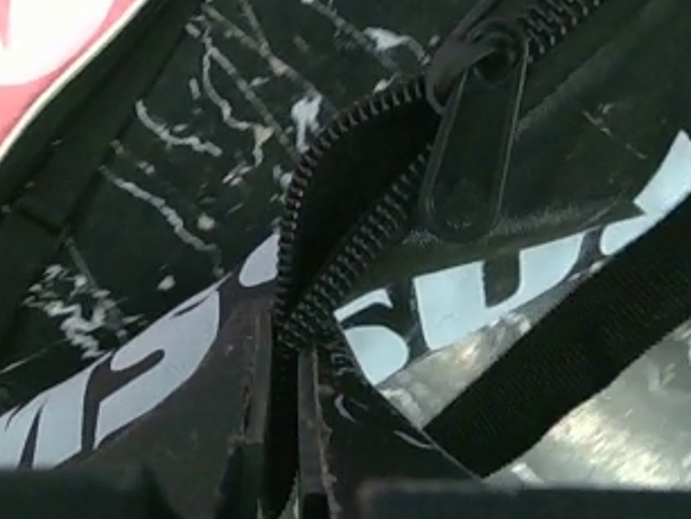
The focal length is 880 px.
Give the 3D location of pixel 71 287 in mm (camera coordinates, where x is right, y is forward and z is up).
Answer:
(-102, 324, -10)

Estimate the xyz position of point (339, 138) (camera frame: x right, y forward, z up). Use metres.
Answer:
(-0.001, 0.120, 0.017)

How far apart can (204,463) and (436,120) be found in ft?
0.182

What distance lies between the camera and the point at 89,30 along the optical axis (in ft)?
1.018

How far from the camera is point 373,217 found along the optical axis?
122 millimetres

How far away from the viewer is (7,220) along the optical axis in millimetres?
321

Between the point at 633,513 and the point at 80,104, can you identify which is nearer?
the point at 633,513

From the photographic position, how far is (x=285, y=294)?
0.128 meters

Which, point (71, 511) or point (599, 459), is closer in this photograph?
point (71, 511)

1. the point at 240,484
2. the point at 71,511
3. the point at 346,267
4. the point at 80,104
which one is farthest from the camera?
the point at 80,104

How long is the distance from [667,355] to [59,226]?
0.229m

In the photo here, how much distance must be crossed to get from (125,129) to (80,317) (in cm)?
7.2

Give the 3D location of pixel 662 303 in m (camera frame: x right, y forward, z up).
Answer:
(0.050, 0.143, -0.007)

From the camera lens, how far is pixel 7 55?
12.05 inches

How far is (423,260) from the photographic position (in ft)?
0.437

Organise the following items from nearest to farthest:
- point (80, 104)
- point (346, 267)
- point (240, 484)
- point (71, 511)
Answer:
1. point (71, 511)
2. point (240, 484)
3. point (346, 267)
4. point (80, 104)

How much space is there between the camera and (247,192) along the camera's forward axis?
0.329 m

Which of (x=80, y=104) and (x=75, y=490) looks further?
(x=80, y=104)

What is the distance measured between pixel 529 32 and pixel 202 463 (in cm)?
6.5

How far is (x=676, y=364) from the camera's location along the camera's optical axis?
0.331 meters

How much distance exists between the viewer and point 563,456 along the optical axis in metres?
0.327

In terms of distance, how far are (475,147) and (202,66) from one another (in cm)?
23.9
